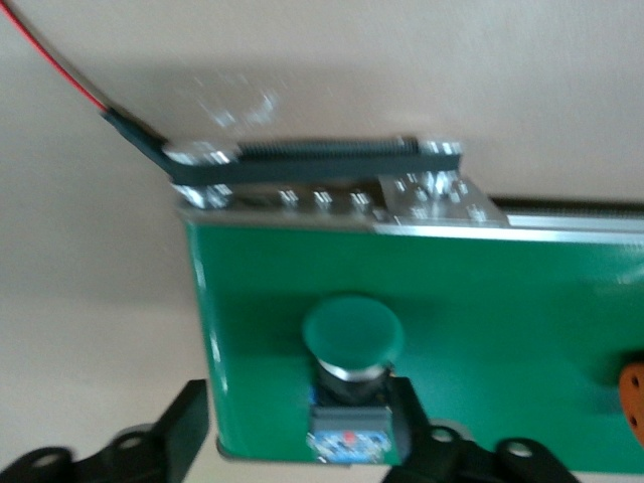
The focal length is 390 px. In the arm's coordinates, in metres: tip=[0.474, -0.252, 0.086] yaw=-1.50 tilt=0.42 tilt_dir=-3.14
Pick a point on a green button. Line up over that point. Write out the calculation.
Green button: at (353, 351)
Going straight down, the gripper lands at: (304, 352)
Offset right in the picture ≈ 0.022 m
Offset up in the picture ≈ 0.016 m
Picture right, in the arm's axes = (cos(yaw), sin(yaw)) = (cos(-1.50), sin(-1.50)) = (0.071, -0.997)
Picture up, in the arm's axes = (-sin(yaw), cos(yaw)) = (0.997, 0.071)
Move = offset right × picture right + offset up × picture up = 0.022 × (0.071, -0.997) + 0.016 × (0.997, 0.071) = (0.018, -0.021) m
New position = tip + move = (0.474, -0.252) + (0.018, -0.021) = (0.492, -0.273) m
Length of the move = √(0.018² + (-0.021)²) = 0.028 m
Lined up to begin with (within 0.02 m)? 0.028 ≥ 0.02, so no
